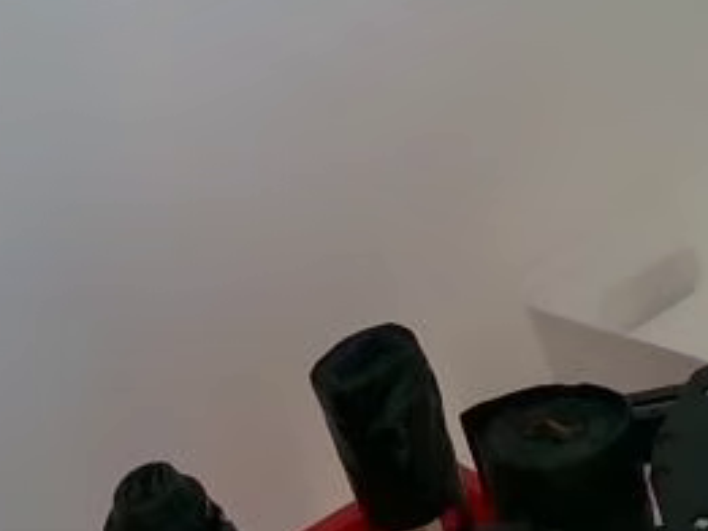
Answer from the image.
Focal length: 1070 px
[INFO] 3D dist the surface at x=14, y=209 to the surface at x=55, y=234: 2.2 centimeters.
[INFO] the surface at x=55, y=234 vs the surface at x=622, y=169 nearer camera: The surface at x=55, y=234.
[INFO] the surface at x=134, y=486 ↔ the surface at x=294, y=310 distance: 20.6 centimeters.
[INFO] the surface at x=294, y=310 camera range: 56.3 centimeters.
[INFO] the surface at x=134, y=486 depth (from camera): 37.0 centimeters.
